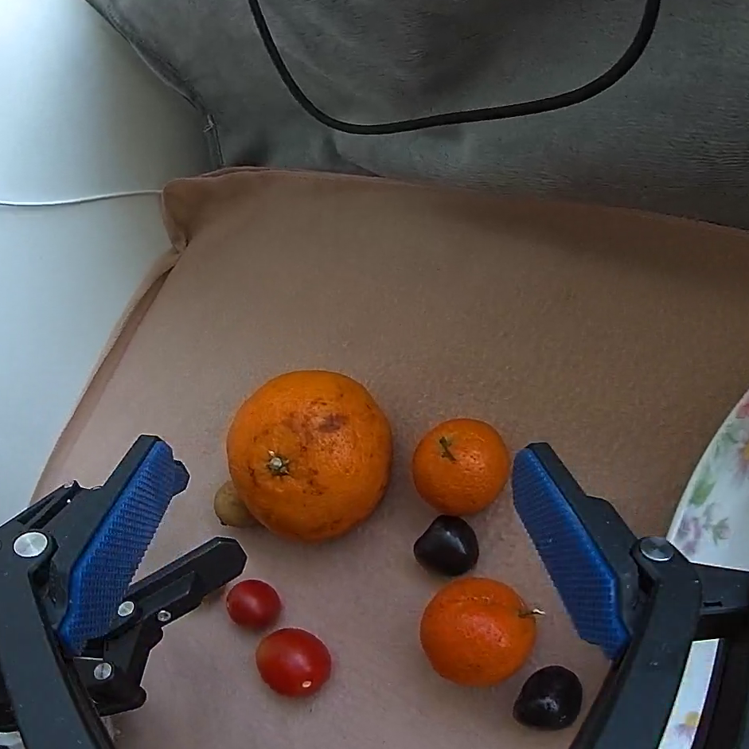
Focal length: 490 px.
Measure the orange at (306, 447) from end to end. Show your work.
Physical size ≈ 6.8 cm
Edge pixels: (263, 385), (358, 523)
Size in pixels = √((358 - 263)² + (523 - 385)²) = 168 px
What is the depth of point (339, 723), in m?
0.152
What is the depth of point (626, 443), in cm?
15.6
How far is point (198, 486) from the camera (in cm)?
25.9
